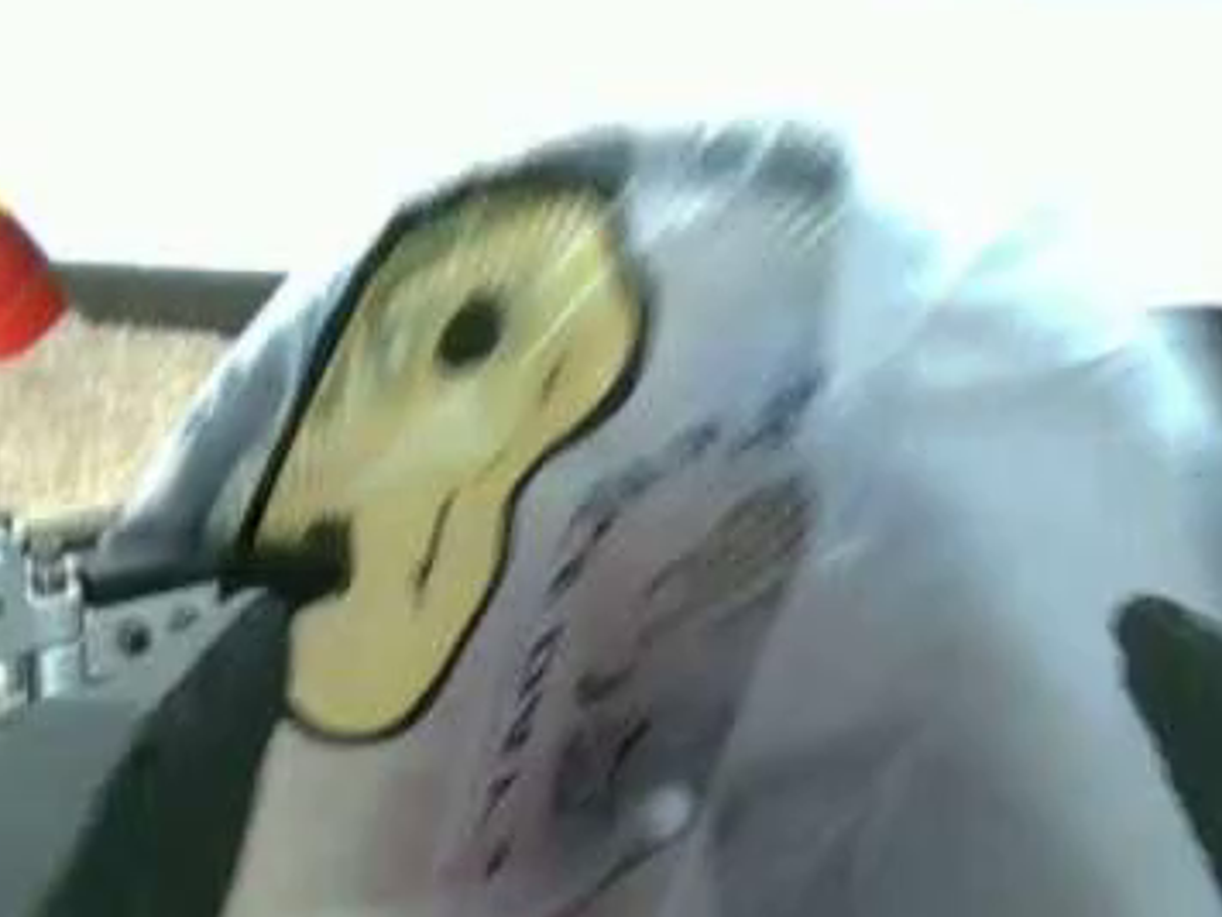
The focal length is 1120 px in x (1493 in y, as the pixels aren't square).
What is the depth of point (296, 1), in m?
0.531
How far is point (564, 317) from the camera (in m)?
0.236
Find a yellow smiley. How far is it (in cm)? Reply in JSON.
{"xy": [485, 348], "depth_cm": 23.9}
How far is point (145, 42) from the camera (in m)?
0.596
